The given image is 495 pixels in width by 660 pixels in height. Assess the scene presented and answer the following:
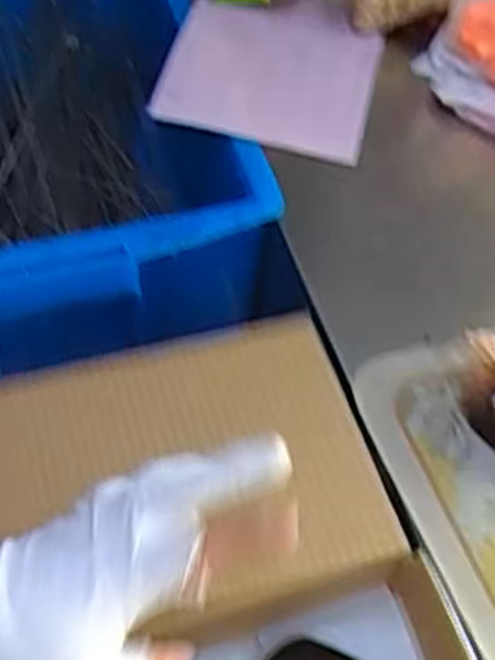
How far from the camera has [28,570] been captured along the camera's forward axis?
0.351 metres

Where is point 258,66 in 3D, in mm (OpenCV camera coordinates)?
(7, -204, 719)

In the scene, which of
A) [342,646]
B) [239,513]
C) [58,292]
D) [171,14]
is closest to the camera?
[239,513]

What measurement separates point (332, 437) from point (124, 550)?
0.522 ft

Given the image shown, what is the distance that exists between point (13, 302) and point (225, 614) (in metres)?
0.235

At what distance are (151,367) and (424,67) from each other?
12.82 inches

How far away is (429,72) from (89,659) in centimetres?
50.1

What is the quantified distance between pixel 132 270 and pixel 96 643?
10.66 inches

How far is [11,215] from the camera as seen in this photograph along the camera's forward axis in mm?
662

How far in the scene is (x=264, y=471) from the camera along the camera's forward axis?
36.1 centimetres

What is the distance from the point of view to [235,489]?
1.175 ft

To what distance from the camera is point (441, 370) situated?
508 millimetres

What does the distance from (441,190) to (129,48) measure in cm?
31.4

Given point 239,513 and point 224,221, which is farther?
point 224,221

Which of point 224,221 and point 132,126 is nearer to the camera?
point 224,221

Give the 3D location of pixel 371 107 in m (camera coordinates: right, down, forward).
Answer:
(0.091, -0.162, 0.684)

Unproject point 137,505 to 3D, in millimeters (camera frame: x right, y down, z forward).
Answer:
(-48, 76, 366)

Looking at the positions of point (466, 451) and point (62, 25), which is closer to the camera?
point (466, 451)

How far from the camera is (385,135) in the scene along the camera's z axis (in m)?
0.673

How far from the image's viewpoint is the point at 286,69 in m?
0.705

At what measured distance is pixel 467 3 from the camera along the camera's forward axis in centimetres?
66.6

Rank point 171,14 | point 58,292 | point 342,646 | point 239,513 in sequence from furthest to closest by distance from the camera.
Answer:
point 171,14 > point 58,292 > point 342,646 > point 239,513

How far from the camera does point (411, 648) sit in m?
0.458
